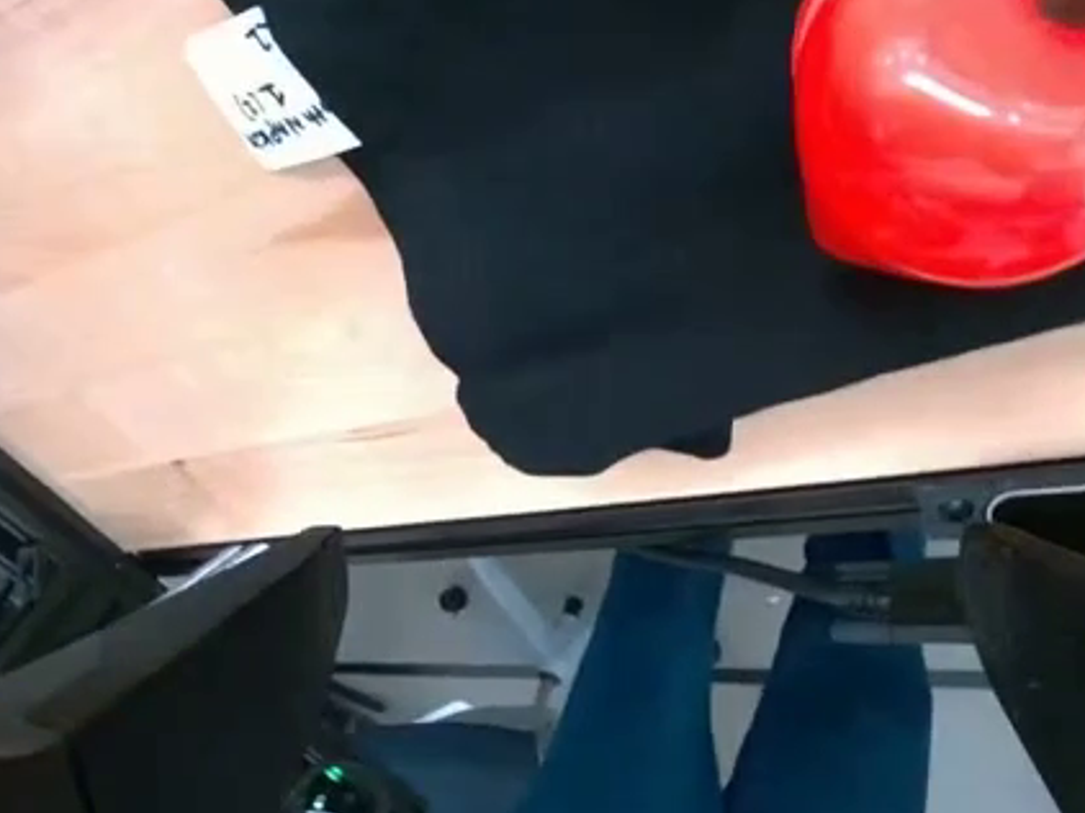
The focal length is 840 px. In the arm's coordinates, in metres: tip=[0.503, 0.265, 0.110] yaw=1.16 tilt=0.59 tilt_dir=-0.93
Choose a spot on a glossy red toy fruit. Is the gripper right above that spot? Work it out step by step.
Glossy red toy fruit: at (1004, 109)
Spot straight below the gripper: (779, 200)
Error right in the picture ≈ 0.027 m
Error up in the picture ≈ 0.040 m
Picture right, in the arm's axes = (cos(yaw), sin(yaw)) = (cos(1.16), sin(1.16)) = (0.399, 0.917)
Picture up, in the arm's axes = (-sin(yaw), cos(yaw)) = (-0.917, 0.399)
Move = error right · picture right + error up · picture up = 0.027 · (0.399, 0.917) + 0.040 · (-0.917, 0.399) = (-0.026, 0.041) m
Goal = tip + move = (0.503, 0.265) + (-0.026, 0.041) = (0.477, 0.306) m
Distance to move = √((-0.026)² + 0.041²) = 0.049 m
Lined up (within 0.02 m)? 0.049 ≥ 0.02, so no
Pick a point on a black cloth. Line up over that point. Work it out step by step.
Black cloth: at (595, 209)
Spot straight below the gripper: (779, 200)
Error right in the picture ≈ -0.037 m
Error up in the picture ≈ -0.011 m
Picture right, in the arm's axes = (cos(yaw), sin(yaw)) = (cos(1.16), sin(1.16)) = (0.399, 0.917)
Picture up, in the arm's axes = (-sin(yaw), cos(yaw)) = (-0.917, 0.399)
Move = error right · picture right + error up · picture up = -0.037 · (0.399, 0.917) + (-0.011) · (-0.917, 0.399) = (-0.005, -0.038) m
Goal = tip + move = (0.503, 0.265) + (-0.005, -0.038) = (0.498, 0.227) m
Distance to move = √((-0.005)² + (-0.038)²) = 0.038 m
Lined up already (within 0.02 m)? 0.038 ≥ 0.02, so no
